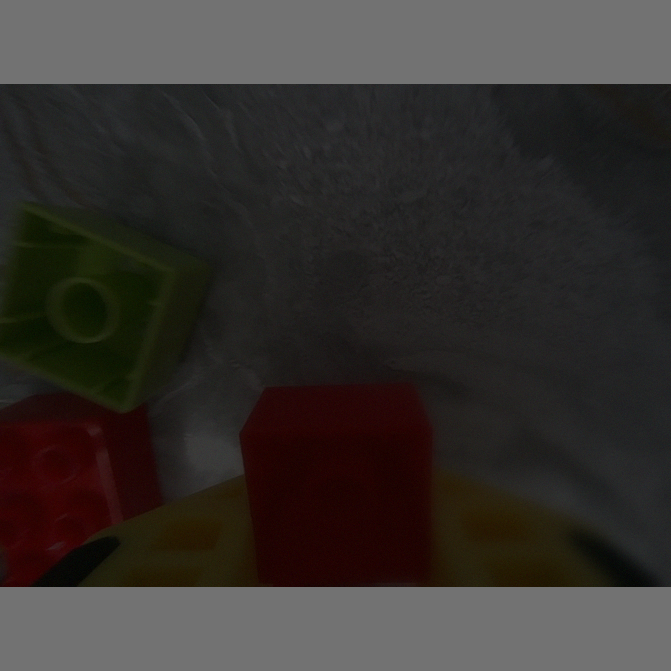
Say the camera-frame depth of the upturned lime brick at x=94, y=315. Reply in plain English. Judging by eye, the upturned lime brick at x=94, y=315 is 8.5 cm from the camera.
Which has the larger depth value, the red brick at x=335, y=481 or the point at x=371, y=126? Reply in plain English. Between the red brick at x=335, y=481 and the point at x=371, y=126, the more distant from the lens is the point at x=371, y=126.
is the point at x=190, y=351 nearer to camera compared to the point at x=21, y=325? Nope
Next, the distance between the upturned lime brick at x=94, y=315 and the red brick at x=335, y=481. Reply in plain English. Straight-line distance, the upturned lime brick at x=94, y=315 to the red brick at x=335, y=481: 6.1 cm.
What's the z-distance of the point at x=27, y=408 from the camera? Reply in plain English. The camera sees the point at x=27, y=408 at a depth of 9.8 cm.
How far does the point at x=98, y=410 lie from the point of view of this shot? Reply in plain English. The distance between the lens and the point at x=98, y=410 is 9.4 cm.
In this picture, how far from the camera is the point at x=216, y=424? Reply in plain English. The point at x=216, y=424 sits 10.8 cm from the camera.
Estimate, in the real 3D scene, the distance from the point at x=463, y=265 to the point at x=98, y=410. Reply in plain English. distance from the point at x=463, y=265 to the point at x=98, y=410 is roughly 9.1 cm
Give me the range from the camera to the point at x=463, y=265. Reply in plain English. In this image, the depth of the point at x=463, y=265 is roughly 9.5 cm.
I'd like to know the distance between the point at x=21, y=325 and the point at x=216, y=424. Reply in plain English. Taking depth into account, the point at x=21, y=325 and the point at x=216, y=424 are 4.8 cm apart.
